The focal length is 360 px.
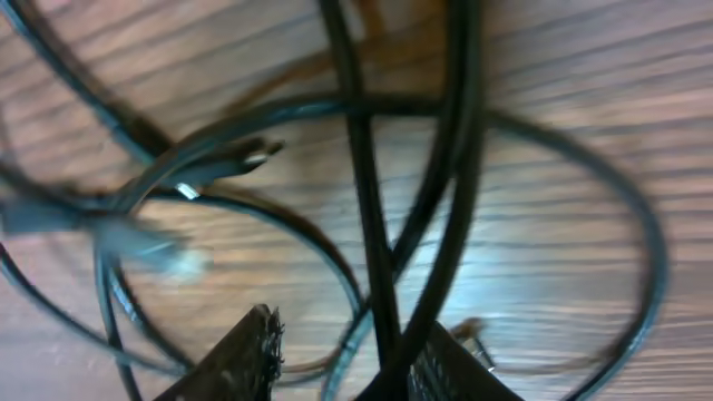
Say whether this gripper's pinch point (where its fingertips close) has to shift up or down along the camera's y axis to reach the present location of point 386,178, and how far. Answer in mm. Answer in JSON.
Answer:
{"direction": "up", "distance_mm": 41}

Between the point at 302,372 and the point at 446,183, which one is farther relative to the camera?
the point at 302,372

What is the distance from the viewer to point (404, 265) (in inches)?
4.71

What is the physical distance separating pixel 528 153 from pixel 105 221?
0.147 m

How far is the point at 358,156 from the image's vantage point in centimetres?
10.3

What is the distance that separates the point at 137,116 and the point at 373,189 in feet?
0.251

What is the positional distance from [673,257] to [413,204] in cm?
7.8

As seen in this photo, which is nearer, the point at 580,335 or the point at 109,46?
the point at 109,46

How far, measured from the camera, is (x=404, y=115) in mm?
97

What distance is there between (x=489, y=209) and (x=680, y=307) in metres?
0.071

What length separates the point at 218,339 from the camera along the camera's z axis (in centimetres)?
16.0

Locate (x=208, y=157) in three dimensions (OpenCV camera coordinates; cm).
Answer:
(-4.5, -1.3, 11.2)

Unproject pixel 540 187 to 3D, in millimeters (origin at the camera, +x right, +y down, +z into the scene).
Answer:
(53, -3, 102)

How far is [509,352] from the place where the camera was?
0.443ft

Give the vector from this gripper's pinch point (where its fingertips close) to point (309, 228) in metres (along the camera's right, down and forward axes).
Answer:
(-0.015, -0.025, 0.027)

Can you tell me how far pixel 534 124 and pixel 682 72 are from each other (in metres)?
0.032

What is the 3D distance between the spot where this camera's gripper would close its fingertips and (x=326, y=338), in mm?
58

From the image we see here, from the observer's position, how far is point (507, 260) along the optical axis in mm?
115

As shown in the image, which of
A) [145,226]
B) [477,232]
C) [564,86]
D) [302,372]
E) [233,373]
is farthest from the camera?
[302,372]

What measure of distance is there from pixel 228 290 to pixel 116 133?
6.9cm

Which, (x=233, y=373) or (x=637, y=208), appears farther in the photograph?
(x=637, y=208)

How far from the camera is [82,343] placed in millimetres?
181

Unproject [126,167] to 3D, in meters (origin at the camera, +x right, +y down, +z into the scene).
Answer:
(-0.077, -0.011, 0.122)

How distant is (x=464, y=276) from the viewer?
0.121 m

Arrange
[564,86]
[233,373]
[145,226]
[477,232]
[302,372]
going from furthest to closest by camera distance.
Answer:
1. [302,372]
2. [145,226]
3. [477,232]
4. [564,86]
5. [233,373]

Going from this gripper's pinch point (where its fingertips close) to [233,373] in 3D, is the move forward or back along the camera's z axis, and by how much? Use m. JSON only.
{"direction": "back", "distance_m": 0.032}

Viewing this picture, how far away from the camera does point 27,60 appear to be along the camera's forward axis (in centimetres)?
10.9
